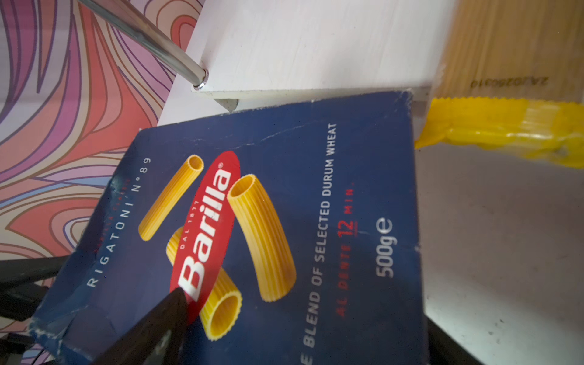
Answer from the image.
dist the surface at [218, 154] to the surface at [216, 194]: 26 mm.
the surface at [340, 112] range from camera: 101 mm.
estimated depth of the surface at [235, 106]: 341 mm.
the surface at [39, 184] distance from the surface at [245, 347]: 566 mm.
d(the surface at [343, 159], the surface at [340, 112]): 26 mm.
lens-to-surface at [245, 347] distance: 77 mm.
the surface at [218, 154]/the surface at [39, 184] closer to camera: The surface at [218, 154].
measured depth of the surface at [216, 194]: 114 mm.
